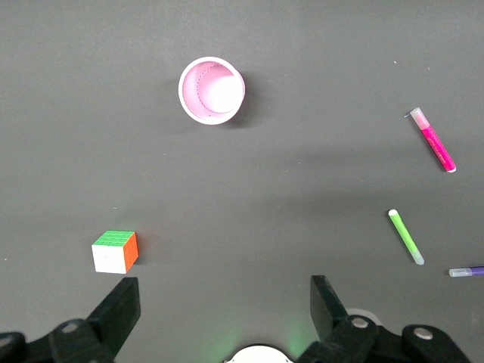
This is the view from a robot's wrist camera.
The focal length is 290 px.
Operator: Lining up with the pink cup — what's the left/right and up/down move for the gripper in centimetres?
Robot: 4.6 cm to the left, 19.5 cm up.
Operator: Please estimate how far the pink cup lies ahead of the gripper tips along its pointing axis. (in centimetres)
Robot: Approximately 33.6 cm.
